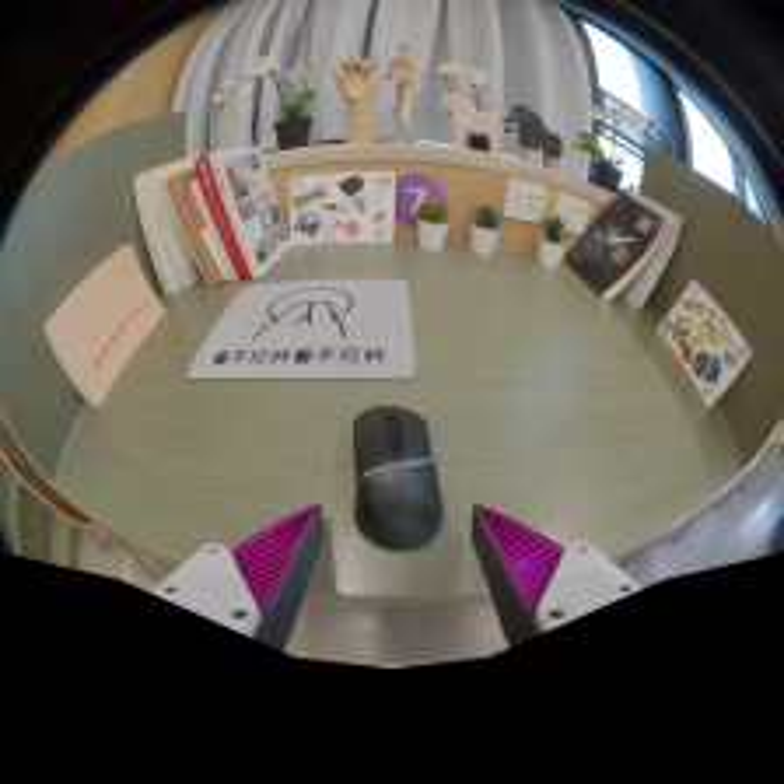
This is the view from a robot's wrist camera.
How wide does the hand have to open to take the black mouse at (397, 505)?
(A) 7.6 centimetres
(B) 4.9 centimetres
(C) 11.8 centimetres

B

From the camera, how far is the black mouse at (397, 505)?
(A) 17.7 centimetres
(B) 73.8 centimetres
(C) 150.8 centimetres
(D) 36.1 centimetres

A

